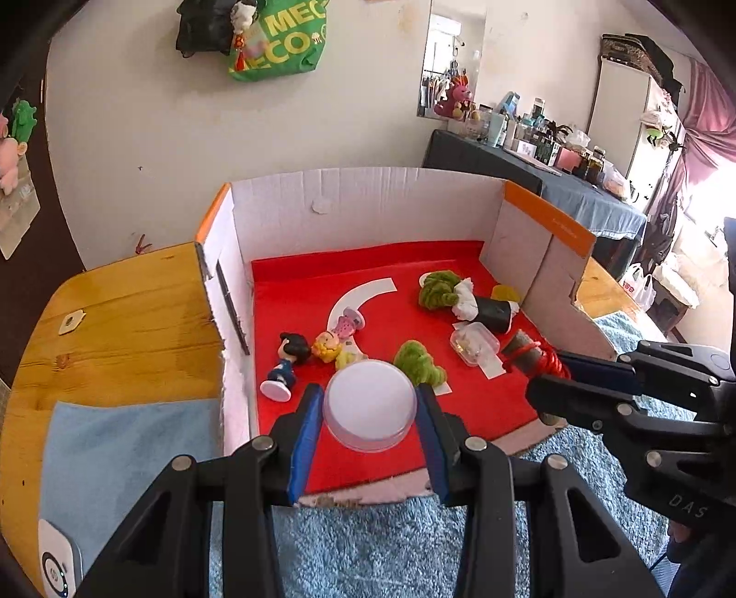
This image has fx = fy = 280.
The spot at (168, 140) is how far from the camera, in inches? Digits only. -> 29.5
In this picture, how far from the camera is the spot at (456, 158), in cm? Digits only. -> 98.8
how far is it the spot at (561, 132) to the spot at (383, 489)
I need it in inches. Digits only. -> 73.0
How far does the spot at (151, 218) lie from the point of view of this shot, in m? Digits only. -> 0.933
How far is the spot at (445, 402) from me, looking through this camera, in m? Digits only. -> 0.187
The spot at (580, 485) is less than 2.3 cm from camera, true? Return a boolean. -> false
